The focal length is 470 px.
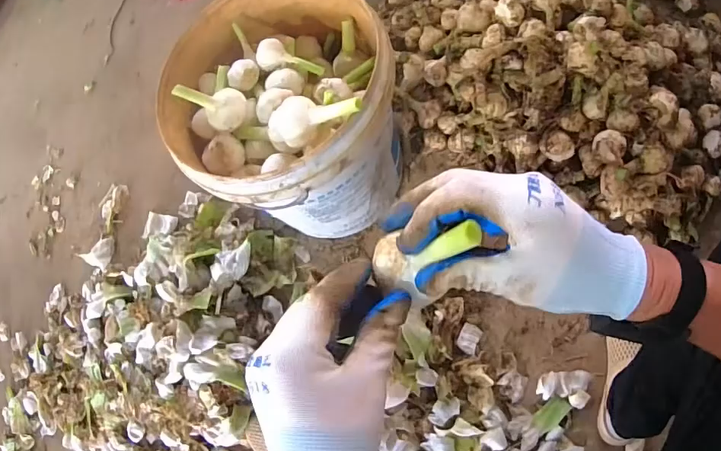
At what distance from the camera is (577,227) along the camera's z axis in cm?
24.9

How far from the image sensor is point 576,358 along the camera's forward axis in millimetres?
743

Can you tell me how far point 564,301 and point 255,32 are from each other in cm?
63.5

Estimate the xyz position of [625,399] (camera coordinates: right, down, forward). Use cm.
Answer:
(37.6, 26.1, 57.5)

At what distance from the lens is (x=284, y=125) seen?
21.48 inches

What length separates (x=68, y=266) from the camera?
3.373ft

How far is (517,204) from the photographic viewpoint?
0.806 feet

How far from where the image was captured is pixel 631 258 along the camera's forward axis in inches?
10.14

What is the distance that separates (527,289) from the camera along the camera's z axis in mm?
263

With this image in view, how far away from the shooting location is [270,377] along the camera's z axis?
0.248 m

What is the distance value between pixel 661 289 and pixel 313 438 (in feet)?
0.752

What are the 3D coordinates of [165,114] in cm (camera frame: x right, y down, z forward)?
(-26.9, -14.7, 59.2)

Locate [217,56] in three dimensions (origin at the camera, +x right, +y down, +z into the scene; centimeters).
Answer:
(-22.2, -25.0, 65.8)

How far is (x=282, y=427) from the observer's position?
24.9 cm
